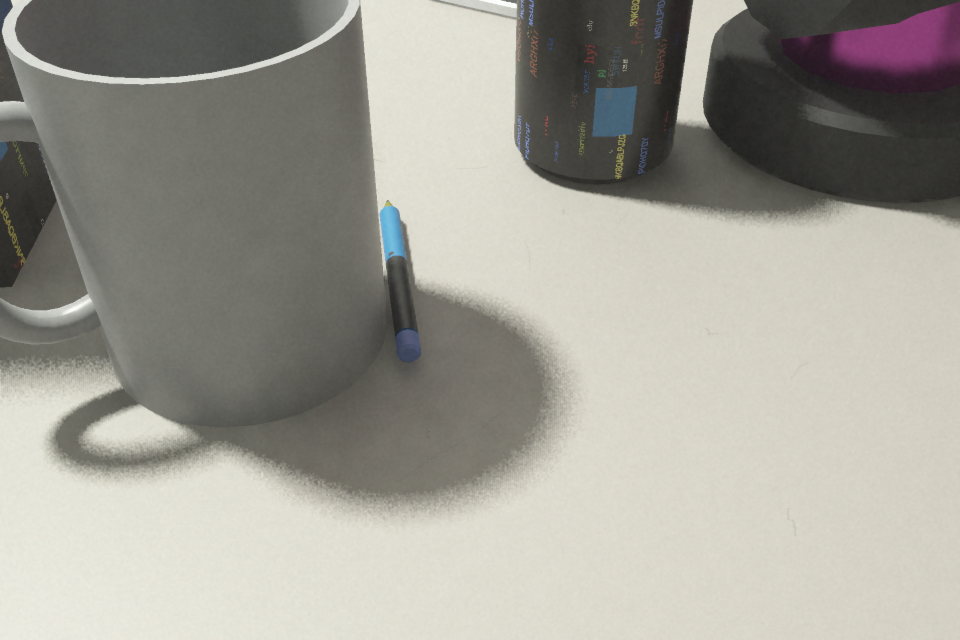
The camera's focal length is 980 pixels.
Operator: Depth order question: does the pen @ (399, 285) come after the spot at pixel (350, 262) going away from the camera? Return a boolean.
Robot: true
Operator: What's the spatial distance between the pen @ (399, 285) and the spot at pixel (350, 262)?
Robot: ~5.3cm
Operator: Report the depth value at the spot at pixel (531, 314).
Robot: ~33.4cm
Operator: Of the two, the spot at pixel (111, 569) and the spot at pixel (871, 381), which one is farther back?
Robot: the spot at pixel (871, 381)
Operator: Depth-wise, which is further back, the spot at pixel (543, 430) or the spot at pixel (411, 186)?
Robot: the spot at pixel (411, 186)
Operator: Estimate how far the spot at pixel (871, 381) lies from the spot at pixel (531, 314) in the physical scene.
Robot: ~11.1cm
Operator: The spot at pixel (436, 566) is how far from the camera?
Robot: ~25.5cm
